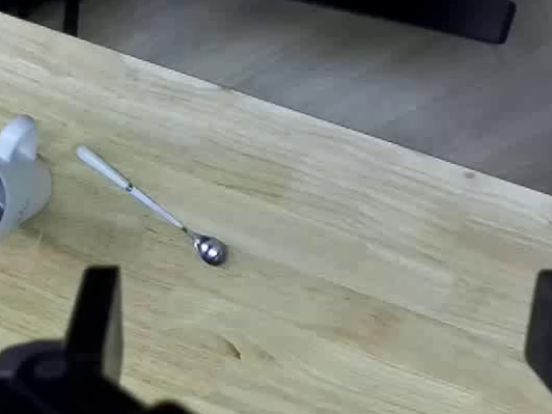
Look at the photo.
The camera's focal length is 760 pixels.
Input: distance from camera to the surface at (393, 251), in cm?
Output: About 71.0 cm from the camera.
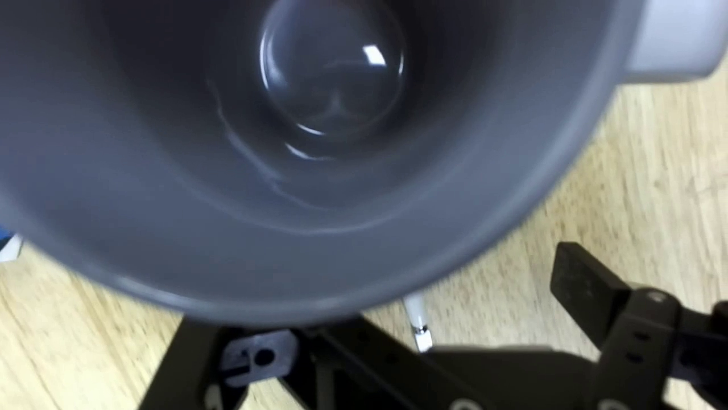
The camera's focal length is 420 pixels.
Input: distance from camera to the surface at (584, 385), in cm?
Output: About 8.3 cm from the camera.
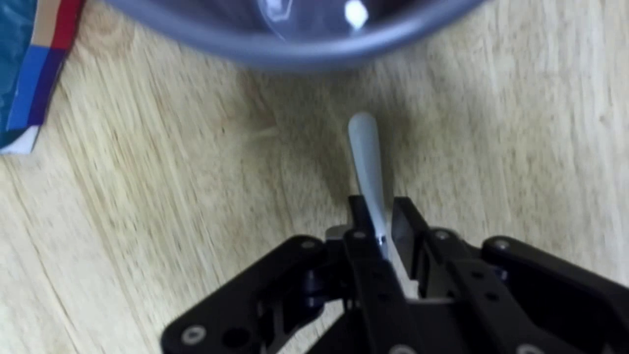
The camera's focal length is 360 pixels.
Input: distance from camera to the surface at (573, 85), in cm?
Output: About 16.6 cm from the camera.
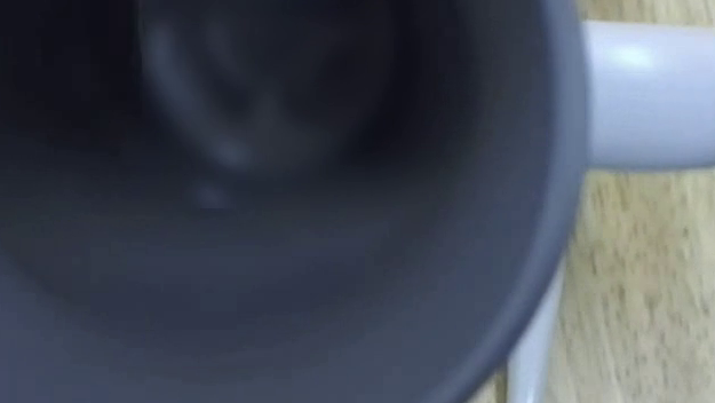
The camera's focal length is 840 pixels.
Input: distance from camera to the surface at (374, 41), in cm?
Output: About 19.0 cm from the camera.
